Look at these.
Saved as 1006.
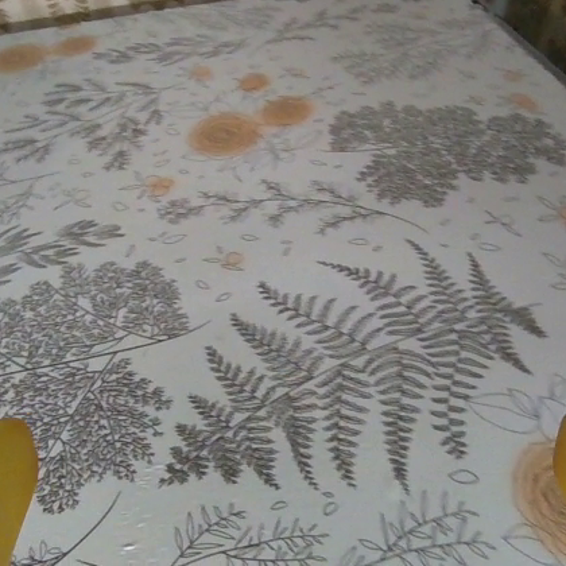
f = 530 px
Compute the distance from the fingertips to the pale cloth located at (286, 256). about 154mm
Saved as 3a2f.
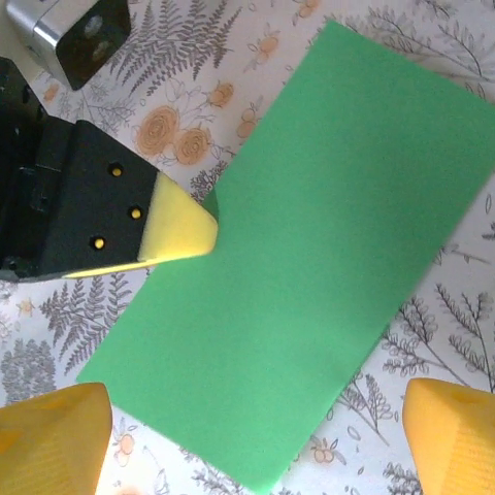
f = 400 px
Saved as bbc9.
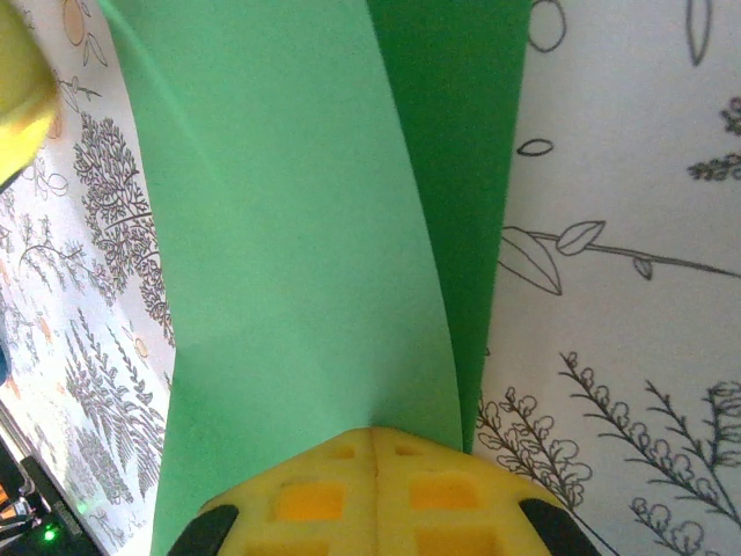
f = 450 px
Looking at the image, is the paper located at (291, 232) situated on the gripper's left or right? left
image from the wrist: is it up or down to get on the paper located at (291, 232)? up
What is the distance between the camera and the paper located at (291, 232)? about 86mm
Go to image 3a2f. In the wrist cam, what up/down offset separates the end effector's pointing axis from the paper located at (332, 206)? up 10mm
